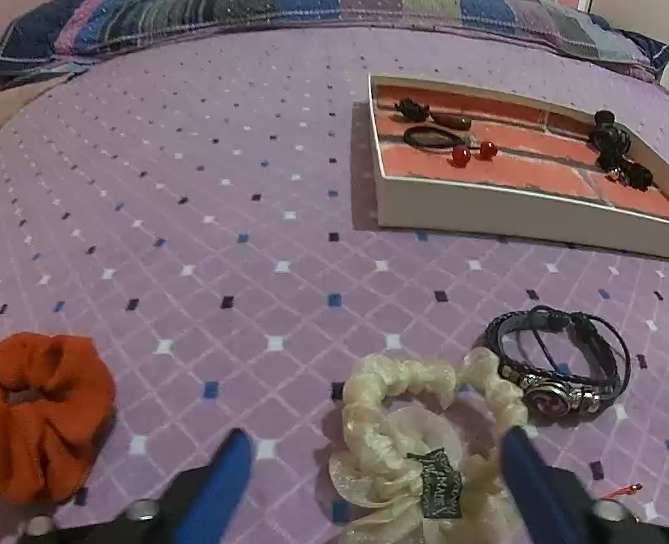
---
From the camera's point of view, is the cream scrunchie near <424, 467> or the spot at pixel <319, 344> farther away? the spot at pixel <319, 344>
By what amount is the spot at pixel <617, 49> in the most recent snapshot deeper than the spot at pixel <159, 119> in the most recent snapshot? 51.6 cm
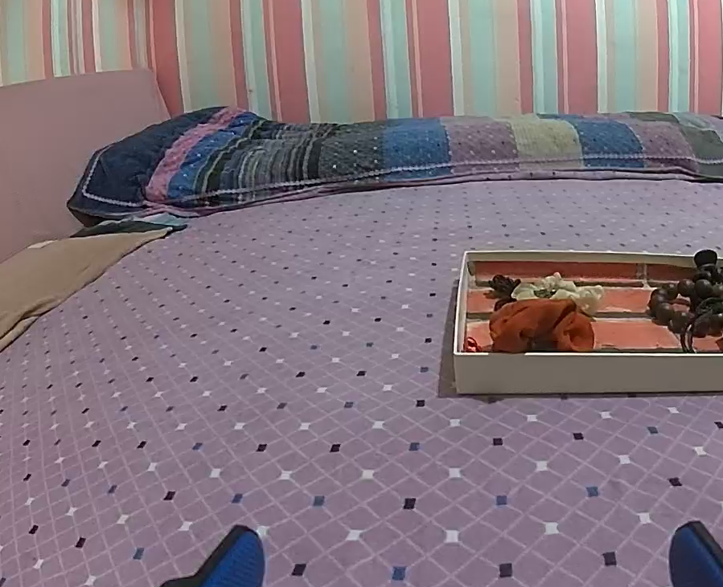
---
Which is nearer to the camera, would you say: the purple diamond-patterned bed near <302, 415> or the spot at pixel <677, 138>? the purple diamond-patterned bed near <302, 415>
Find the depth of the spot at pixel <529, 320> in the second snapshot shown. 32.8 cm
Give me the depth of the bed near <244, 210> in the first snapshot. 25.5 cm
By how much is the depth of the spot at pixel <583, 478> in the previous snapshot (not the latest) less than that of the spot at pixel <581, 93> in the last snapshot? 149.6 cm
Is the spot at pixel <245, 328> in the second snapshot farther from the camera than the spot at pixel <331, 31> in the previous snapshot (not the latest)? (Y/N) N
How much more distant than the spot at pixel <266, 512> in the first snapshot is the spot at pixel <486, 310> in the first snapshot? 7.1 cm
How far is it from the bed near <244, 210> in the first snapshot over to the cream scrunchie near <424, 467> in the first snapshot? 19.6 cm
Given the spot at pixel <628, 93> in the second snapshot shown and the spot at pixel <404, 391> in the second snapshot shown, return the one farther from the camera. the spot at pixel <628, 93> in the second snapshot shown
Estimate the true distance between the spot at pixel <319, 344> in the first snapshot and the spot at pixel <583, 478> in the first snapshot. 12.9 cm
